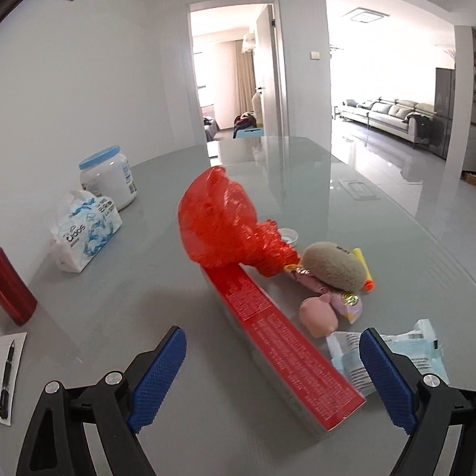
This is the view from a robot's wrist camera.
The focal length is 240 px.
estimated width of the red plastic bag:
7.2 centimetres
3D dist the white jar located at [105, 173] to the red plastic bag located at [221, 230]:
47.4 centimetres
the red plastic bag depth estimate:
19.1 centimetres
